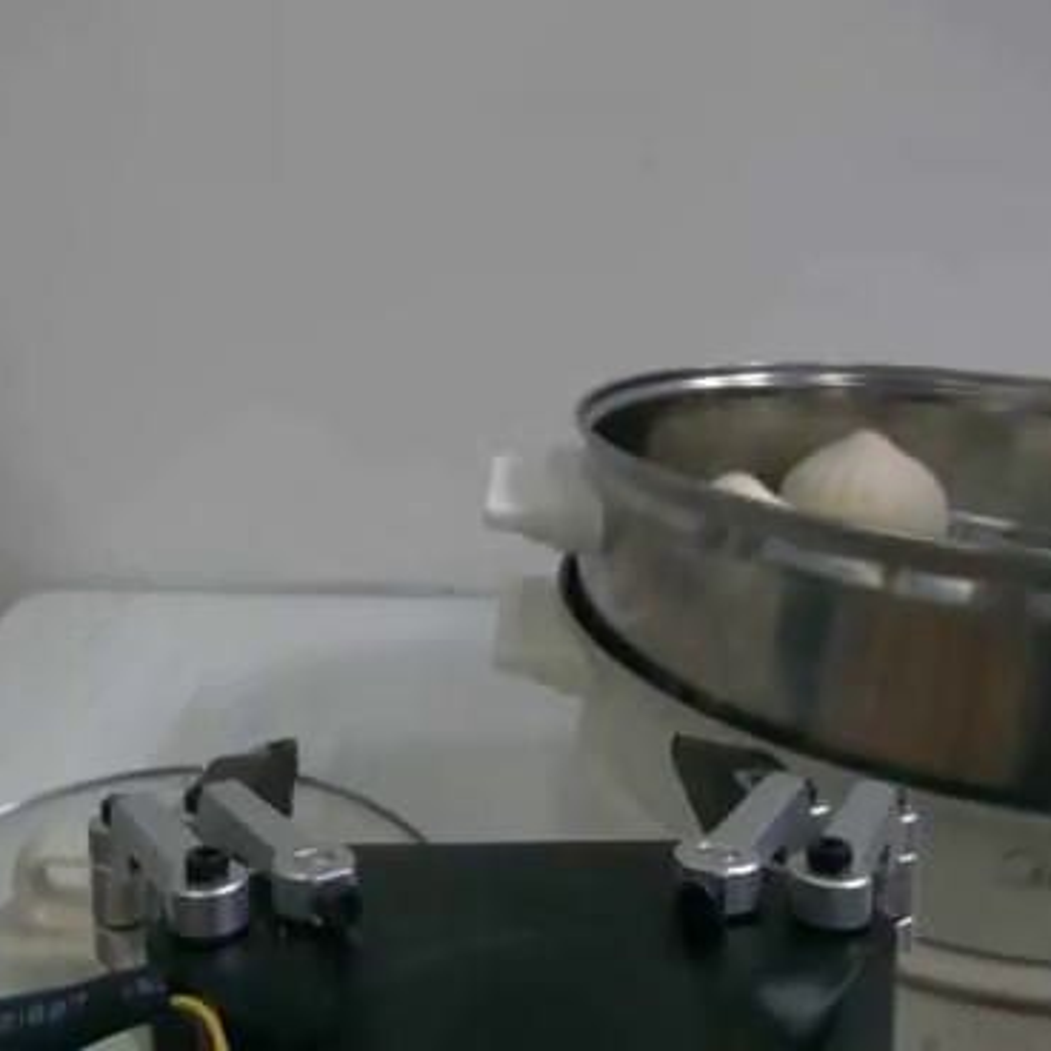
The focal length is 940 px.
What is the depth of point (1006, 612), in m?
0.236
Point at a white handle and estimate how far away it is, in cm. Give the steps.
Pixel: (541, 504)
Opposite edges: (486, 499), (598, 499)
Span in the image = 598 − 486 = 112 px
Actual span ≈ 4.2 cm
Depth = focal length × actual span / span in the image = 940 × 4.2 / 112 = 35.2 cm
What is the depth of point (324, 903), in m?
0.151
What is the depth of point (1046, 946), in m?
0.269
